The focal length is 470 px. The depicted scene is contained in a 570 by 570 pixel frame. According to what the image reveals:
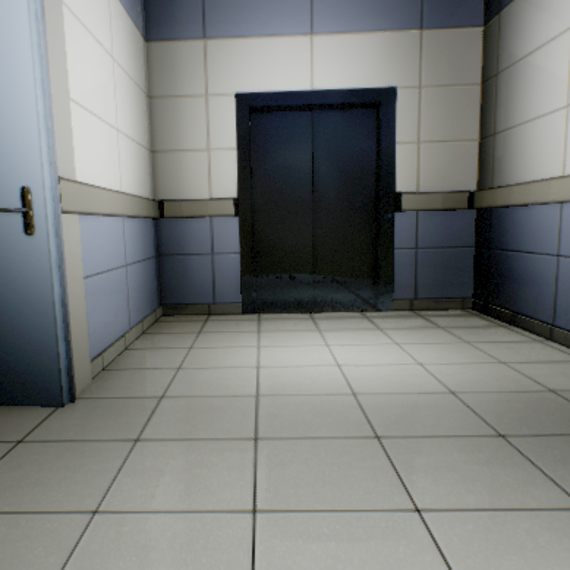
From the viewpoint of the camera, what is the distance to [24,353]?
216 centimetres

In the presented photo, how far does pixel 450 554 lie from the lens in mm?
1274

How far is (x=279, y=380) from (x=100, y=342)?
1.17 metres

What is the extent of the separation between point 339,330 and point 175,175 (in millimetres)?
2170

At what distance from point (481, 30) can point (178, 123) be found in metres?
2.92

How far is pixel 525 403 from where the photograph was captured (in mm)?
2337

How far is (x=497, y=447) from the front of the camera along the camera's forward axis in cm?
188

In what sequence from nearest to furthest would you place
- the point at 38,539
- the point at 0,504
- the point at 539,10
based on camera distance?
the point at 38,539, the point at 0,504, the point at 539,10

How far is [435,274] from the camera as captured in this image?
4755 mm

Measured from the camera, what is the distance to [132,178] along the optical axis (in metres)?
3.74

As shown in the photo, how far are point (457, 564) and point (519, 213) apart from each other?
3.31m

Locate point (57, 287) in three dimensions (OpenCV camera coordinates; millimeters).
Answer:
(-1085, 14, 2145)

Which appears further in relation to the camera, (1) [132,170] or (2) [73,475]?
(1) [132,170]

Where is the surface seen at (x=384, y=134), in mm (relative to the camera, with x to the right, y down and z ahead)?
(915, -1416, 4527)

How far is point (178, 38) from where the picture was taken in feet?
14.3

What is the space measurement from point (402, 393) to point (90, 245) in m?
1.97

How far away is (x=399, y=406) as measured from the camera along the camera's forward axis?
2293 millimetres

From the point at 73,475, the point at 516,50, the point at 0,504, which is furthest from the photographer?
the point at 516,50

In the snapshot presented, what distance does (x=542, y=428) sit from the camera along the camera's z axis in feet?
6.76

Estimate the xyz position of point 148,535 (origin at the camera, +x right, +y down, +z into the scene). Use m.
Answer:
(-0.40, 0.72, 1.31)

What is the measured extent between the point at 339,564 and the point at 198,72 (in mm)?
4291

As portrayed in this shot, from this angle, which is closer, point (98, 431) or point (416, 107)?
point (98, 431)

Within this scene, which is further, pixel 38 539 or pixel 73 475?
pixel 73 475
